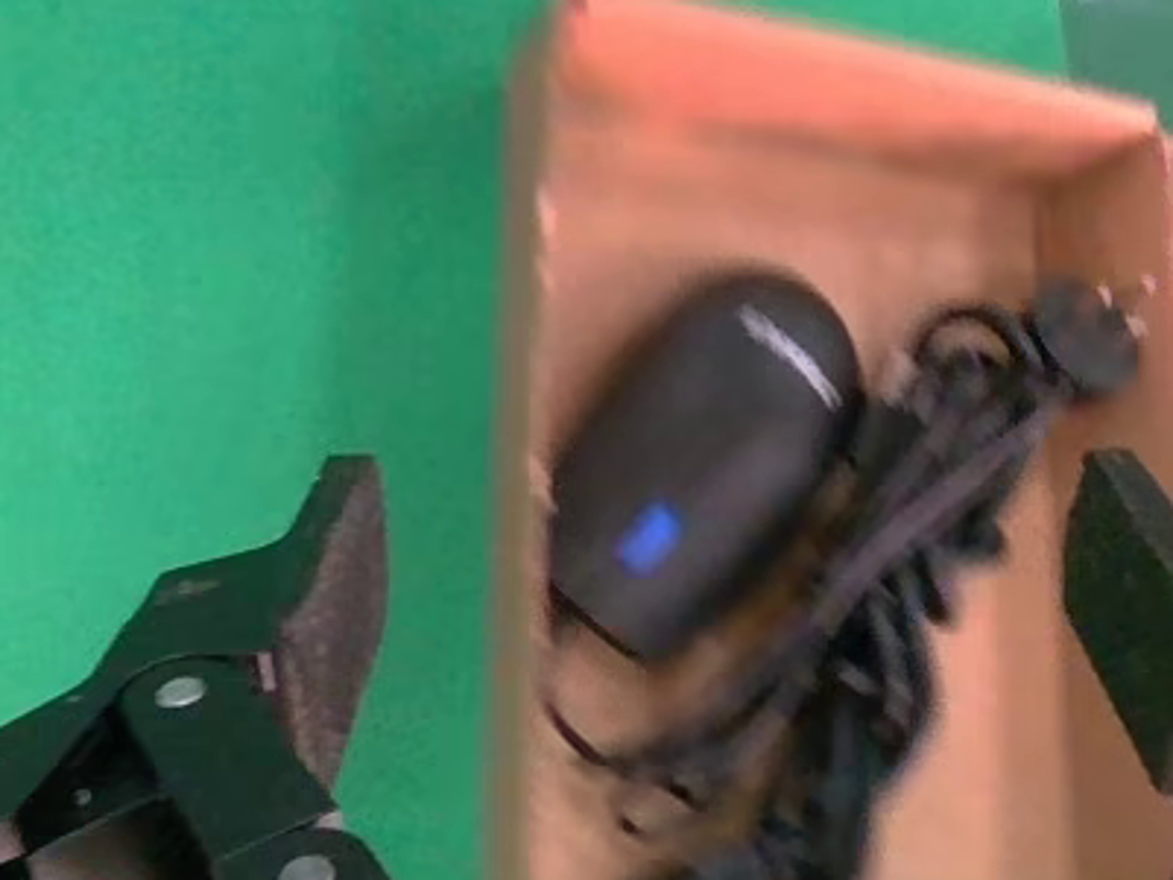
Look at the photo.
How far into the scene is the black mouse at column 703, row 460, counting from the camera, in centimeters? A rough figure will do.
About 30 centimeters.
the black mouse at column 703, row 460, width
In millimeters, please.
About 60 millimeters.
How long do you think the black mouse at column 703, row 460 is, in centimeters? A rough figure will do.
About 10 centimeters.
